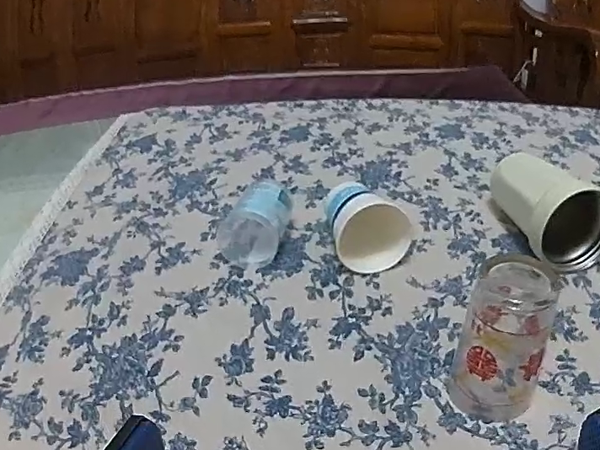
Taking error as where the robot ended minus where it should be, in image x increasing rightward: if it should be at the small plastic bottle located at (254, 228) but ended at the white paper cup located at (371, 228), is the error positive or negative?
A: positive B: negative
A
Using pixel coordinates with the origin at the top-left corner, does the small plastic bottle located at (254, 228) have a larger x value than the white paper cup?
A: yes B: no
B
